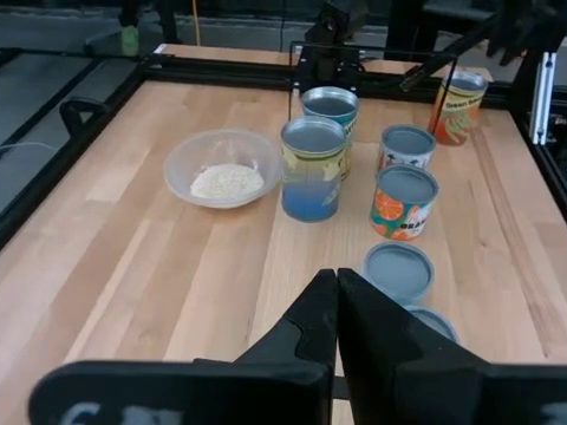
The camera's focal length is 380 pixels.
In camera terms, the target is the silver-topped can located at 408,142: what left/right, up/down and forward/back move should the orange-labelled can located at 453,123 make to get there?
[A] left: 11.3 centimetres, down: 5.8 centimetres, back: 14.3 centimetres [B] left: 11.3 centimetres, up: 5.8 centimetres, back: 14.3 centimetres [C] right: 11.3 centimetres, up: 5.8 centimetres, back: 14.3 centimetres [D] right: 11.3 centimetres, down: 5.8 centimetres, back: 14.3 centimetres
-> A
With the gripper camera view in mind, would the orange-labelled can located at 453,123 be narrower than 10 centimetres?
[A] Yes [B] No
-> A
